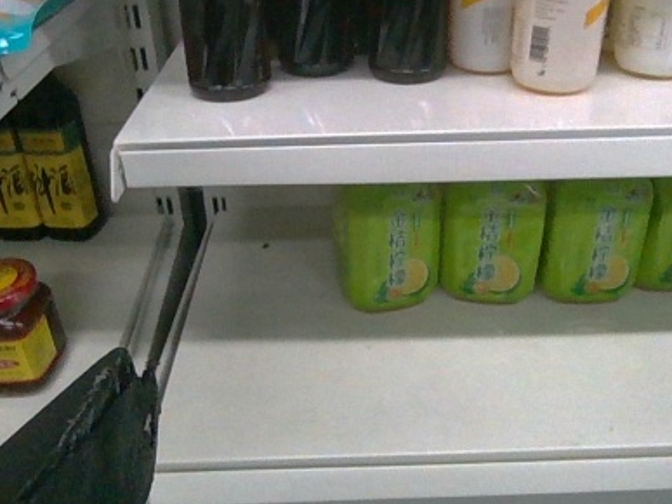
The point at x=136, y=461 has a depth from the camera of 10.7 centimeters.
The point at x=367, y=228 has a depth from the camera of 67.2 centimeters.
The point at x=592, y=89 has a depth from the camera of 53.6 centimeters.
The point at x=254, y=291 has a depth from the camera of 77.6 centimeters.
